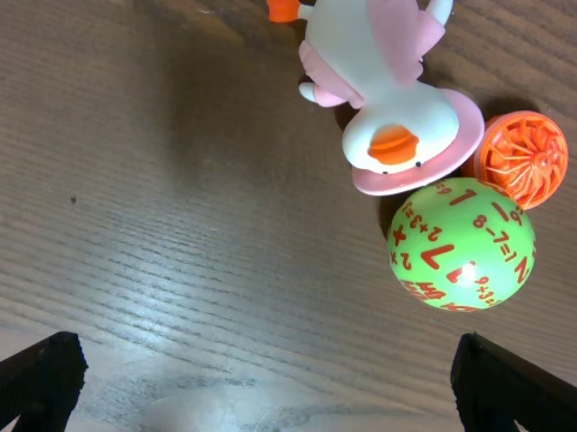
1. Would the centre of the photo get closer to the pink-and-white duck toy seen at (415,130) if the pink-and-white duck toy seen at (415,130) were nudged slightly rightward?
no
2. Sweeping your gaze up the frame from its lower edge, which would you notice first, the pink-and-white duck toy seen at (415,130) or the green numbered ball seen at (459,235)?
the green numbered ball
